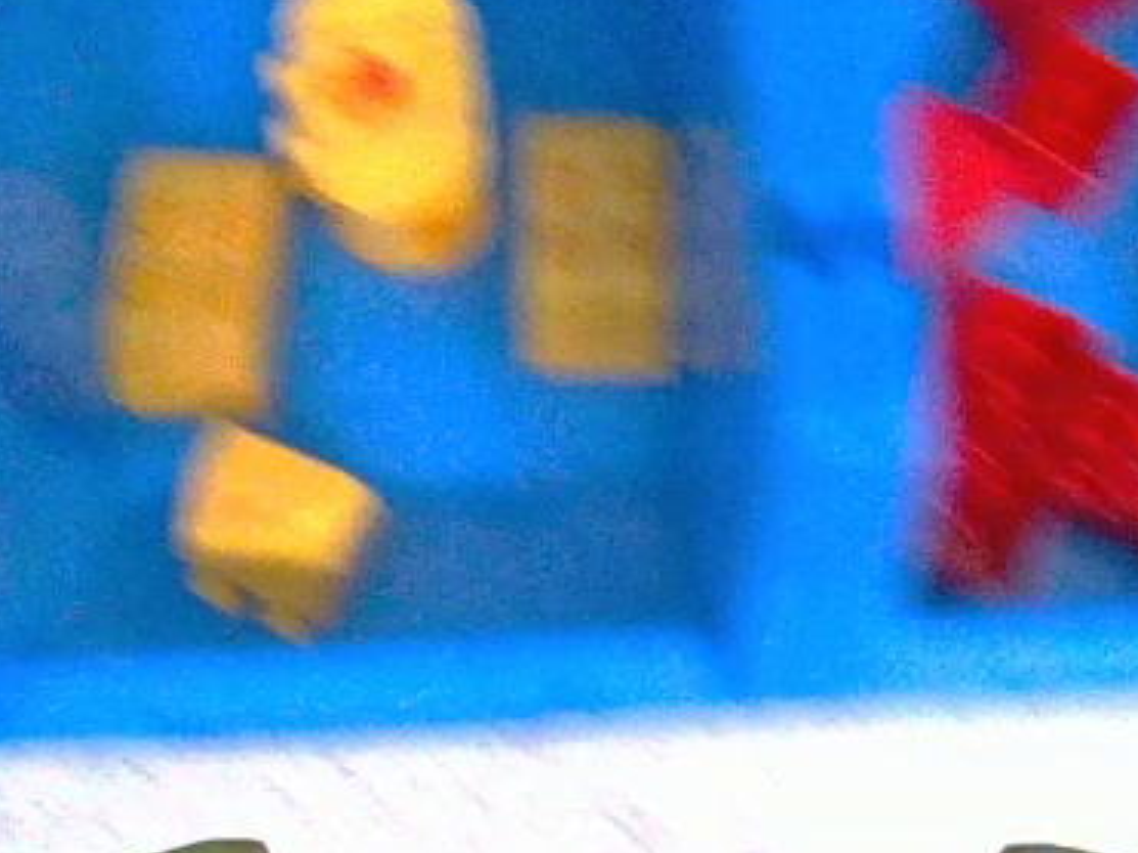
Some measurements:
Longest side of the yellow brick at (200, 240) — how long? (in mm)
60
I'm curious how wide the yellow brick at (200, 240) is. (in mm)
38
